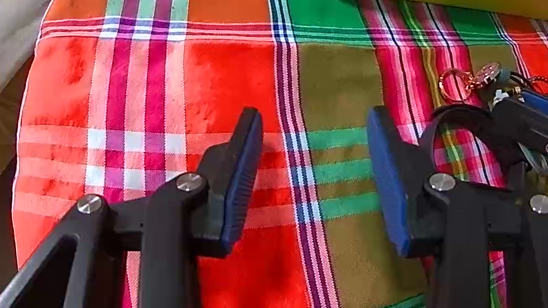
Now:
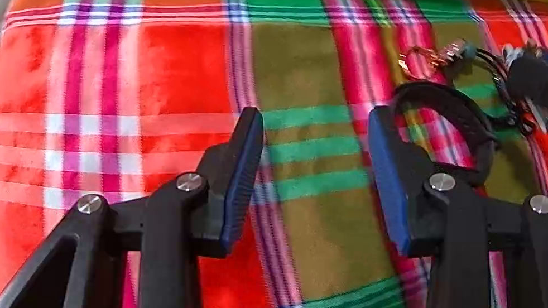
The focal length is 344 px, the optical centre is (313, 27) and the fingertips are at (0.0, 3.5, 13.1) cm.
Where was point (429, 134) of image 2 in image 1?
[465, 155]
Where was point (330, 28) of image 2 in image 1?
[374, 49]
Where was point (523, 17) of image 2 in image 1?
out of view
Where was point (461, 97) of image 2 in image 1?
[494, 118]
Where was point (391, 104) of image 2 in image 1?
[430, 125]
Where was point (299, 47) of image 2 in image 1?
[343, 68]
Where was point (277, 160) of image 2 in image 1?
[322, 180]
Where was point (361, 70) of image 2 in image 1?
[403, 91]
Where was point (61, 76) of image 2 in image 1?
[103, 90]
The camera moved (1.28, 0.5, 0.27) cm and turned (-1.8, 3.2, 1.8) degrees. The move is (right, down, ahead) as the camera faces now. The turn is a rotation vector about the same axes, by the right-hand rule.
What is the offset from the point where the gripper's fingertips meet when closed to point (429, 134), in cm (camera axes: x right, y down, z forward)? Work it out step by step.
Same point in image 1: (465, 155)
Lens distortion: too large to triangulate
Estimated depth: about 16.0 cm
Right of the camera: about 5.9 cm
Down from the camera: about 5.4 cm
Offset = (right, down, depth) - fingertips = (5.9, 5.4, 16.0) - (0.0, 3.5, 13.1) = (5.9, 1.9, 2.9) cm
Between the fingers? no
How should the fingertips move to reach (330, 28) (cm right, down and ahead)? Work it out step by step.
Same point in image 1: (374, 49)
Lens distortion: small
Corrected for the turn = (374, 49) rotated by (1.8, -3.2, -1.8) degrees = (355, 36)
Parallax in x = 355 - 330 = 25 px
Pixels from centre = 355 - 313 = 42 px
Depth = (focal length * move right - pixels from centre * move ahead) / parallax = (344 * 1.28 - 42 * 0.27) / 25 = (440.32 - 11.34) / 25 = 428.98 / 25 = 17.2 cm
Right of the camera = (x - centre x) * depth / focal length = (330 - 313) * 17.2 / 344 = 0.8 cm
Down from the camera = (y - centre y) * depth / focal length = (28 - 27) * 17.2 / 344 = 0.0 cm
Offset = (right, down, depth) - fingertips = (0.8, 0.0, 17.2) - (0.0, 3.5, 13.1) = (0.8, -3.5, 4.1) cm
Between the fingers? no
